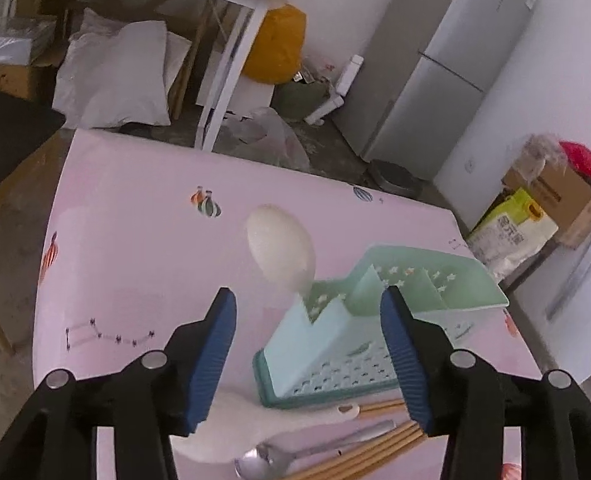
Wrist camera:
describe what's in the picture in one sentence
A gripper with dark fingers is over a light pink table with a mint-green divided holder, a white spoon-like utensil standing in it, and a metal spoon and wooden sticks lying nearby.
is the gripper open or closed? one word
Open
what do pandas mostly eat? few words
Mostly bamboo
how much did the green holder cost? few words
Can't tell from a photo
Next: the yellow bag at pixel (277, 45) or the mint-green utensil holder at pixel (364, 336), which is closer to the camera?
mint-green utensil holder
